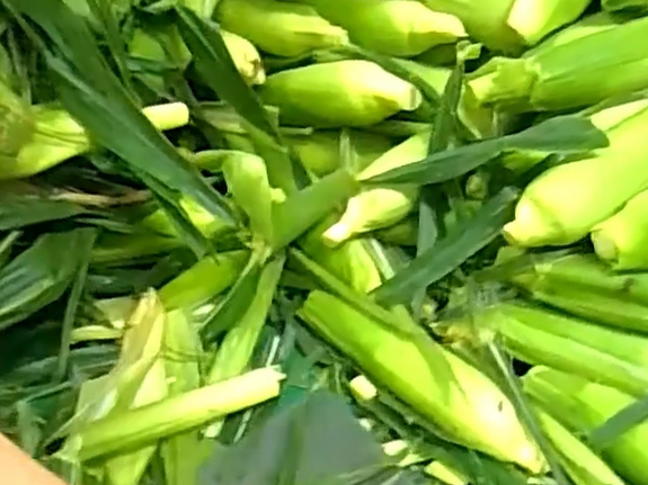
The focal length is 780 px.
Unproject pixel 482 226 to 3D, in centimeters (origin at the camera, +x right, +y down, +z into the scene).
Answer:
(12.7, -1.2, 61.2)

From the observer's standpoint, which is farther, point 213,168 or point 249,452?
point 213,168

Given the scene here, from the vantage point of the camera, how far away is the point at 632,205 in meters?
0.55

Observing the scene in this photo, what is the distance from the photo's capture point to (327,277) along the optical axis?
0.66 m

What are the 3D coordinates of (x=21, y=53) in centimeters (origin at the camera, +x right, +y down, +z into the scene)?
(-23.4, -14.7, 62.7)

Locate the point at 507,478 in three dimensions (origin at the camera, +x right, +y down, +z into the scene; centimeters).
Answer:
(13.5, 17.3, 55.8)

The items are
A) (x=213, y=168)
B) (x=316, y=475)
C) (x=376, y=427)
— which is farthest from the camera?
(x=213, y=168)

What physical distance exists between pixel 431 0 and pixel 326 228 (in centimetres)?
23.5

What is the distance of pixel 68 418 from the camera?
0.55 m

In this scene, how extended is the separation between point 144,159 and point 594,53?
0.36 m

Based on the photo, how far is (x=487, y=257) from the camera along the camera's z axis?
627 millimetres

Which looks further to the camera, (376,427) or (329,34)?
(329,34)

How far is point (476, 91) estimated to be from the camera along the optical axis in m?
0.61

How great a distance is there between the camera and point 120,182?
70.4cm

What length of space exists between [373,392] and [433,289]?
0.332 feet

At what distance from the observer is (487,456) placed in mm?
567

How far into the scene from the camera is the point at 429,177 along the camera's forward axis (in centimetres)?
61.2

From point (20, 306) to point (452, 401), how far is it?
1.021 feet

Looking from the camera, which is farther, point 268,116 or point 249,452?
point 268,116

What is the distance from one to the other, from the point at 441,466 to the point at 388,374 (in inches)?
3.13

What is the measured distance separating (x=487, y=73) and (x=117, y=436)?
0.39 m

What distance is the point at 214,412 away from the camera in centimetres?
57.3

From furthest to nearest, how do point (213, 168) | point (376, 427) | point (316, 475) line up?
point (213, 168) > point (376, 427) > point (316, 475)
